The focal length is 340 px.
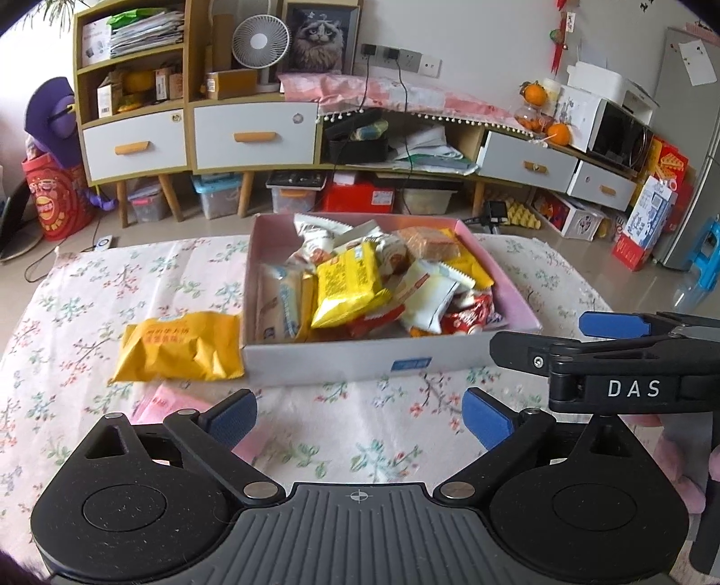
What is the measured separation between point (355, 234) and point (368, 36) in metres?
1.06

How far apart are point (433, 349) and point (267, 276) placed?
160mm

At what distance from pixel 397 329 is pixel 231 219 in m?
0.95

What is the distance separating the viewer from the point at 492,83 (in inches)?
41.92

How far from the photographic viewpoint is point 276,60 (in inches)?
31.14

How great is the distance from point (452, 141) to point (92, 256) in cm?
118.8

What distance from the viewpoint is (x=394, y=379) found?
0.27 meters

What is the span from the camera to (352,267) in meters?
0.27

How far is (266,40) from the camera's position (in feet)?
2.41

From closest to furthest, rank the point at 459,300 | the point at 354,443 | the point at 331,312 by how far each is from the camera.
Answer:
the point at 354,443
the point at 331,312
the point at 459,300

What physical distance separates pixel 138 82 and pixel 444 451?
1244 millimetres

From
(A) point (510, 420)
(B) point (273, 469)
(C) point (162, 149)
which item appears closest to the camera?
(A) point (510, 420)

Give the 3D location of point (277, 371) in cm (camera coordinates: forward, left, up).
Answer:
(23.6, 6.0, -4.3)

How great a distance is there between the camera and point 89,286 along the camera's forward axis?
0.987 feet

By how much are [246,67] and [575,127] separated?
126.9 centimetres

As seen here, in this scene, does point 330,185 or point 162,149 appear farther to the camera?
point 330,185

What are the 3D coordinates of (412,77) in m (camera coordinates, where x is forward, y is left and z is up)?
(1.038, -0.194, 0.884)

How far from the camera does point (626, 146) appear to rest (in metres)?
1.03

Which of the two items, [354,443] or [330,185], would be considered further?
[330,185]

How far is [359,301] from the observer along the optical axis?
245 mm

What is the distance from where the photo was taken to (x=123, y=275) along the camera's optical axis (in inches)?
12.68

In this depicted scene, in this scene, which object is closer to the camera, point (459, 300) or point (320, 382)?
point (320, 382)

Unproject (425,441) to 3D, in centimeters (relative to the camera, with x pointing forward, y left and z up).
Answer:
(22.9, -4.6, -9.4)
